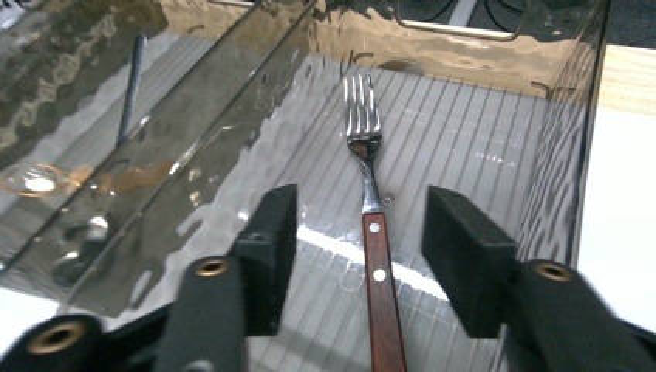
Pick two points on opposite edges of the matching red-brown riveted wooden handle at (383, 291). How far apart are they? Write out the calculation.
True span ~ 1.3 cm
Opposite edges: (366, 293), (394, 291)
Apparent span = sqrt((394 - 366)**2 + (293 - 291)**2) = 28 px
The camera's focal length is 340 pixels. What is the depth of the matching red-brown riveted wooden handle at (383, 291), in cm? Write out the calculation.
Depth = focal length * true span / apparent span = 340 * 1.3 / 28 = 15.8 cm
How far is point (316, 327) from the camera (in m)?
0.175
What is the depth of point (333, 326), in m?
0.174
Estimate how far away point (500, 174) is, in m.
0.203
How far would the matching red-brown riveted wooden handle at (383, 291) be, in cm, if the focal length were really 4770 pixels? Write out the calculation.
Depth = focal length * true span / apparent span = 4770 * 1.3 / 28 = 221.5 cm
